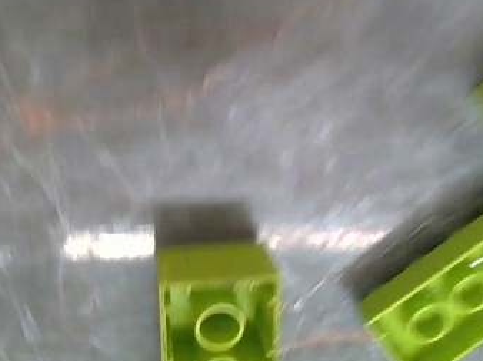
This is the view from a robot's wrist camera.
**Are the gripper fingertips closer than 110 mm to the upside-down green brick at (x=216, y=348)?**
yep

